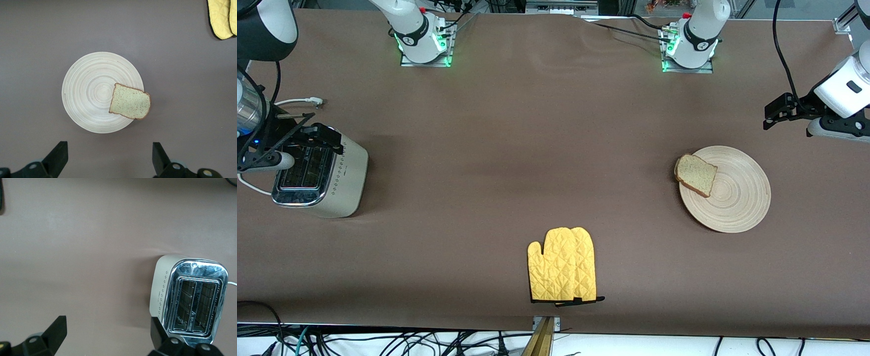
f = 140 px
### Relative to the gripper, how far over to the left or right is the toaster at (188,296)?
19.7 centimeters to the right.

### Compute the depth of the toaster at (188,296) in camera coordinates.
37.9 centimeters.

